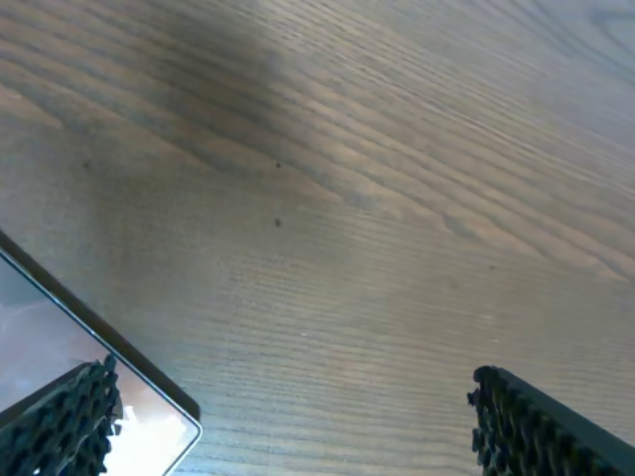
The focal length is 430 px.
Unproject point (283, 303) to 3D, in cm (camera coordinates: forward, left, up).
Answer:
(25.0, 2.0, -3.8)

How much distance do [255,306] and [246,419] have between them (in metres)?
0.06

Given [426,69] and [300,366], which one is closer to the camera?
[300,366]

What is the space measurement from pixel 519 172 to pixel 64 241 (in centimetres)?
32.5

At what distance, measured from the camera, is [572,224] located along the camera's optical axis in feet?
1.21

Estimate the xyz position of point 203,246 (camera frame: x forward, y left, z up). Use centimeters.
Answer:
(23.4, 6.3, -0.5)

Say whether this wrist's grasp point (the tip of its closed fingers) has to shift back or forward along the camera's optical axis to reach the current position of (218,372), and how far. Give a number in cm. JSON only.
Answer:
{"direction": "forward", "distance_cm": 13.4}

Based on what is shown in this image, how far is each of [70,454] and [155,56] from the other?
21.8 cm

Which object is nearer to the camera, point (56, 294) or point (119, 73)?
point (56, 294)

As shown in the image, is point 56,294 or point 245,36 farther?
point 245,36

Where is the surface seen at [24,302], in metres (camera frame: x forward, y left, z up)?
(0.188, 0.132, -0.029)

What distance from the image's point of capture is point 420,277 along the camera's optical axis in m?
0.29

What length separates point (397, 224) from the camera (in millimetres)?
291

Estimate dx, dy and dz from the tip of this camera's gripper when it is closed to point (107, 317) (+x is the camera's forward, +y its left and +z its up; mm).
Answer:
(114, 100, -6)

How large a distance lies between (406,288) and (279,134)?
0.426ft

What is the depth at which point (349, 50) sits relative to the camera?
0.960 ft

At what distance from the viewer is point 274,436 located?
9.33 inches

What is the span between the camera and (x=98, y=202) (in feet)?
0.70

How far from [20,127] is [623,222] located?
1.546 ft

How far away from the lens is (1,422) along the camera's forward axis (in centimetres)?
6.5

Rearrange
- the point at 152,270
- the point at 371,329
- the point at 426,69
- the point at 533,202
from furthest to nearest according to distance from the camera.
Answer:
1. the point at 533,202
2. the point at 426,69
3. the point at 371,329
4. the point at 152,270

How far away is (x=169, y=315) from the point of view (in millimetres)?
222

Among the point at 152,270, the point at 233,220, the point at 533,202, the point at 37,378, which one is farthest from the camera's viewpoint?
the point at 533,202

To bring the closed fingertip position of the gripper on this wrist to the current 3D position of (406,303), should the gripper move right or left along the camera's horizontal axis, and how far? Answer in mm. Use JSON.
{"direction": "right", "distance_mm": 62}

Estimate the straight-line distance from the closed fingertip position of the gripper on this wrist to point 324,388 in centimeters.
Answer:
16.8

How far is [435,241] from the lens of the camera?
11.93 inches

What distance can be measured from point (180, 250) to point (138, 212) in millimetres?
29
